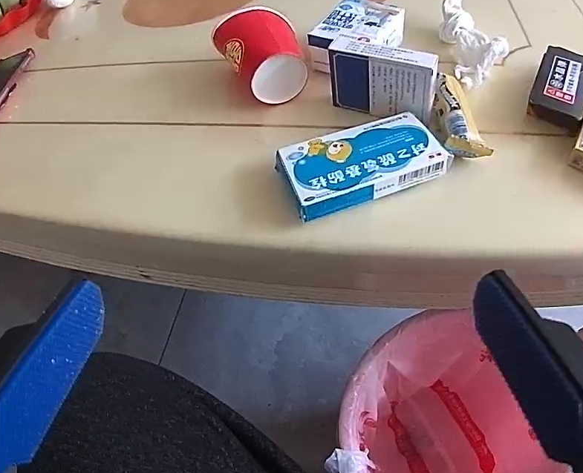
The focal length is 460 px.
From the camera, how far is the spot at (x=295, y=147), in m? 0.333
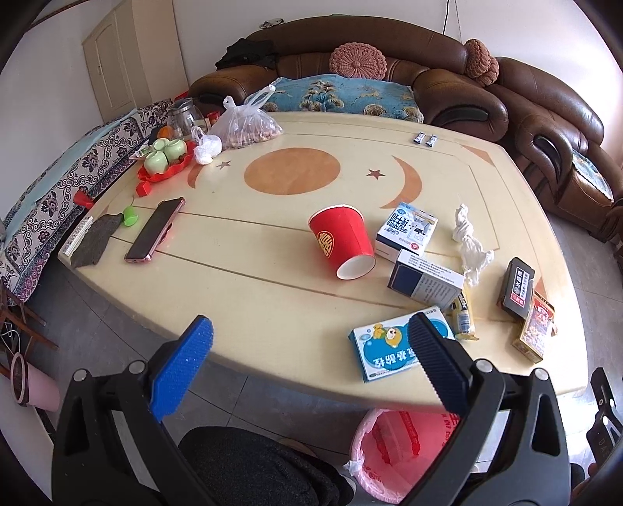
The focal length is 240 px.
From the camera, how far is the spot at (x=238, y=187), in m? 0.470
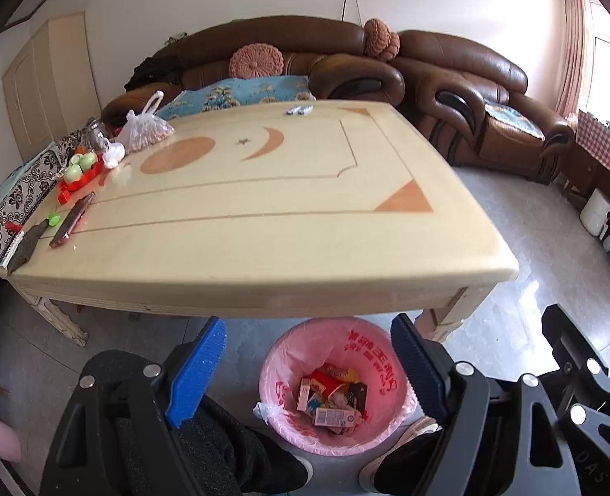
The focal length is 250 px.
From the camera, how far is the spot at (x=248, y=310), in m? 0.315
